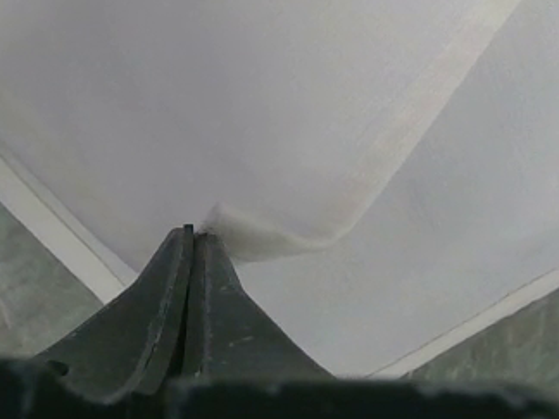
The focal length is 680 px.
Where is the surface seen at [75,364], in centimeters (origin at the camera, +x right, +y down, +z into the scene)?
(-2.4, 1.8, 7.7)

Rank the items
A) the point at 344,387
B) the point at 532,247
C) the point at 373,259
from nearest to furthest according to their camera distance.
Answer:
the point at 344,387
the point at 373,259
the point at 532,247

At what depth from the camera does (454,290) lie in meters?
0.271

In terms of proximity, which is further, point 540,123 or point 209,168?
point 540,123

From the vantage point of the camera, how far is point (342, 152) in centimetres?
22.4

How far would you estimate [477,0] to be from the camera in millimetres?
212

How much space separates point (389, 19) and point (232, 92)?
0.173ft

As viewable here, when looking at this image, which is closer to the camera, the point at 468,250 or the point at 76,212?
the point at 76,212

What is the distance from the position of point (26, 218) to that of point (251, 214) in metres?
0.071

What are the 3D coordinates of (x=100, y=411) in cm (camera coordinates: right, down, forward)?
(-1.1, 1.3, 4.2)

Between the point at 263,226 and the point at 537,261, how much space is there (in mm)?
119

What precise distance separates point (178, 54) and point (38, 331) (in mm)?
104

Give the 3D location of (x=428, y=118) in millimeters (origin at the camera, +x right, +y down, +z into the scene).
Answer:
(49, -31, 228)

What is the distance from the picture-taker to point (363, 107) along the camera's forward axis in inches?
8.58

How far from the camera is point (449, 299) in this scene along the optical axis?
0.272m

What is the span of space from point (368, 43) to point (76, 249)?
0.365 ft

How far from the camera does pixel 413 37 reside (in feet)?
0.693

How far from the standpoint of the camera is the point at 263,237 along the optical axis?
22.9 cm

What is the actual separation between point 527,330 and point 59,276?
19.5 cm

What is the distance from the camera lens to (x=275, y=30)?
19.6 cm

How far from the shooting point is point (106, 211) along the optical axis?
0.208m

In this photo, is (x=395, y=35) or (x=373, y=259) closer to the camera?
(x=395, y=35)

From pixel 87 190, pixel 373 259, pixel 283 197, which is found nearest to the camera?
pixel 87 190
